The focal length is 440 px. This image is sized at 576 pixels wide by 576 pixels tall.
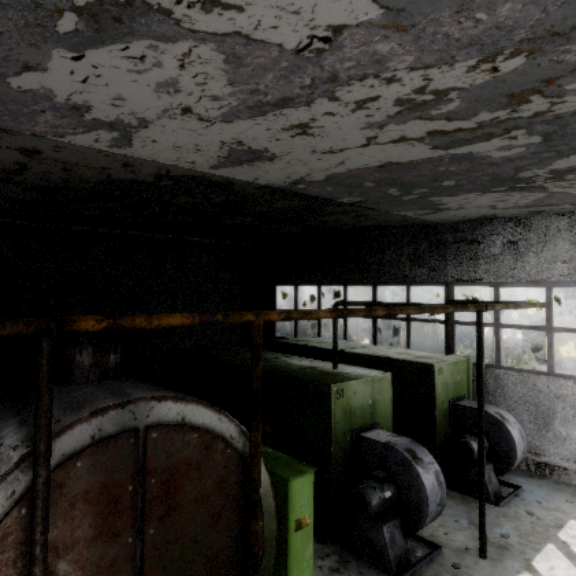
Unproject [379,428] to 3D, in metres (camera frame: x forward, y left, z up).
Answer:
(9.65, -1.88, -2.94)

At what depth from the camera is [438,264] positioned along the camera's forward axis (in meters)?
14.4

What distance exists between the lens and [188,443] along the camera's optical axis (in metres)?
4.47

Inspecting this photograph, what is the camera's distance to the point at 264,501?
17.3ft

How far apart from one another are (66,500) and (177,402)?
125cm

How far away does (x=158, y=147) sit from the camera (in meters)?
6.31

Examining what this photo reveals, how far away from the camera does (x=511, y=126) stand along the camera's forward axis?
577cm

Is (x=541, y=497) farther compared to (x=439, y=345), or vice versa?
(x=439, y=345)

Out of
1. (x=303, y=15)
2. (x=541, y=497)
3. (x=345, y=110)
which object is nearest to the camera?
(x=303, y=15)

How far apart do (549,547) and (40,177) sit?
39.3ft

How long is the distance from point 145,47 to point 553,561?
1041 cm

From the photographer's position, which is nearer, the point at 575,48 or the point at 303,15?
the point at 303,15

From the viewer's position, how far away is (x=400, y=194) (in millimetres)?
9829

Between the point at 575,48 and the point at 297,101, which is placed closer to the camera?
the point at 575,48

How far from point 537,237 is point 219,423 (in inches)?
436

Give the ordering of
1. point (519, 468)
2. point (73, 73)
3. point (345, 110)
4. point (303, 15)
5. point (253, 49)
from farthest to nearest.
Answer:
1. point (519, 468)
2. point (345, 110)
3. point (73, 73)
4. point (253, 49)
5. point (303, 15)

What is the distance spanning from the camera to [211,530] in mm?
4692

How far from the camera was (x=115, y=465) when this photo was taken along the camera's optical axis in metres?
3.93

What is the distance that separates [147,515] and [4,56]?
14.7 feet

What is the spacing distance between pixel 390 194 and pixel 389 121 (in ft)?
14.6

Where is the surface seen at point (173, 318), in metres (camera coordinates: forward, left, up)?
(3.90, 1.05, -0.26)

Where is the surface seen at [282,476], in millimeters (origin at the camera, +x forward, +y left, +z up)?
(5661, 100, -2356)

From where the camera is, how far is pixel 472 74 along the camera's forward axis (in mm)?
4342
